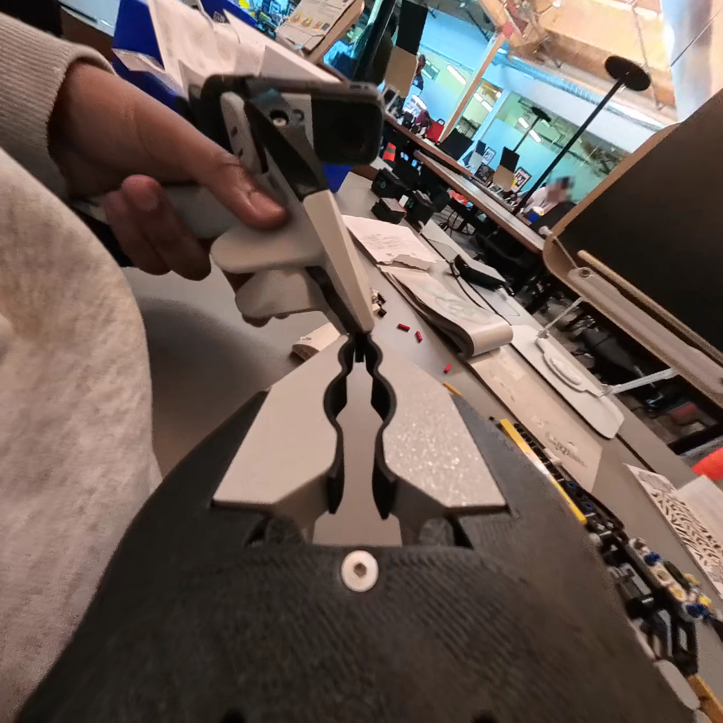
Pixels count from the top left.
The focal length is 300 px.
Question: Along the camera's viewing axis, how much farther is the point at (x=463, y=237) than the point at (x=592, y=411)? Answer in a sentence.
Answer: The point at (x=463, y=237) is farther from the camera than the point at (x=592, y=411) by 435.5 centimeters.

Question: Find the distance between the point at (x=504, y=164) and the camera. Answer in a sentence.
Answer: The point at (x=504, y=164) has a depth from the camera of 408.6 centimeters.

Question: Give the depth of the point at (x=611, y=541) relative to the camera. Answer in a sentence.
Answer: The point at (x=611, y=541) has a depth from the camera of 18.6 centimeters.

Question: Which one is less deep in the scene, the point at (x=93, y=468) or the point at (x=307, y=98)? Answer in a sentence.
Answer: Measured from the camera, the closer of the point at (x=93, y=468) and the point at (x=307, y=98) is the point at (x=93, y=468).

